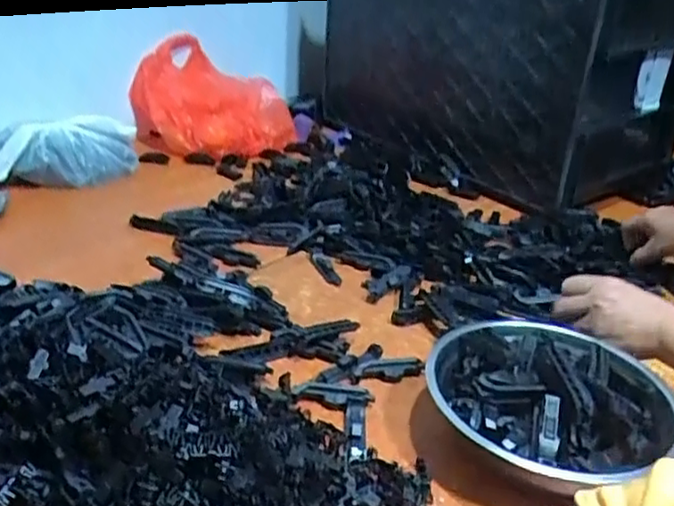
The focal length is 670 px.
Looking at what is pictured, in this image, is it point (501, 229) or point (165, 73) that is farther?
point (165, 73)

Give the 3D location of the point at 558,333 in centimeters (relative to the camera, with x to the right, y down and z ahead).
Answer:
(21.4, 7.8, 64.4)

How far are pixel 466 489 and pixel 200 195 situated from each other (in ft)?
2.161

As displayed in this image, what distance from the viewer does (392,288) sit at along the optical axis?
0.786m

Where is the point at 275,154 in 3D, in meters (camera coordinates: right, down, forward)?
(-0.113, -0.182, 1.232)

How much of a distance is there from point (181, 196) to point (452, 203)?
0.422 metres

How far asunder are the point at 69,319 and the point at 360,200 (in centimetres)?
47.0

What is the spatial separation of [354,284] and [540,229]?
34.1 cm

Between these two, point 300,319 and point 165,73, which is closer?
point 300,319

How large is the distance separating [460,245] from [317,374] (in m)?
0.307

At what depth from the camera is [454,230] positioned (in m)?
0.925

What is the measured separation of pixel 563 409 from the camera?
523 mm

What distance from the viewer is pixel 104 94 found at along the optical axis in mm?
1397

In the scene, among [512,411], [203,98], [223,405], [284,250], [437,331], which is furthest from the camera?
[203,98]

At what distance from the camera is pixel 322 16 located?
127.5cm

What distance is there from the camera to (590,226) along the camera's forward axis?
1030 millimetres

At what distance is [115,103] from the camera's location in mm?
1397

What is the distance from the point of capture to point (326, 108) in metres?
1.487

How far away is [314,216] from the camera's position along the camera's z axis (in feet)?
3.019

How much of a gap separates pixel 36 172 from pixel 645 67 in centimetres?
102.6

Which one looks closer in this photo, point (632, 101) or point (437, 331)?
point (437, 331)

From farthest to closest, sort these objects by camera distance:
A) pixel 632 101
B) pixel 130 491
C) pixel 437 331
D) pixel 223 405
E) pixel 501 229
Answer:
pixel 632 101, pixel 501 229, pixel 437 331, pixel 223 405, pixel 130 491

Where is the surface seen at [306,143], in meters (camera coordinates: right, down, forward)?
(-0.060, -0.211, 1.294)
